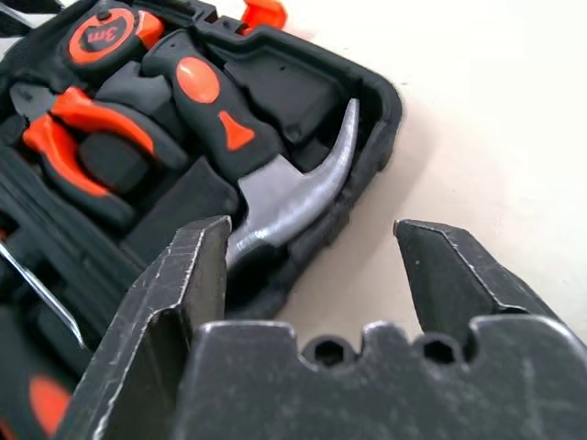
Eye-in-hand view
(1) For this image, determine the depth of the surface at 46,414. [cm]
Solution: 13.0
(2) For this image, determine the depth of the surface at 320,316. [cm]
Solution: 14.6
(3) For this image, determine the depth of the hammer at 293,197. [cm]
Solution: 14.8
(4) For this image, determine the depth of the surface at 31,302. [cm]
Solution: 15.8
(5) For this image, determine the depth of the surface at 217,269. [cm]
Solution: 9.2
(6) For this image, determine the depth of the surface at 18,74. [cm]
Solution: 22.2
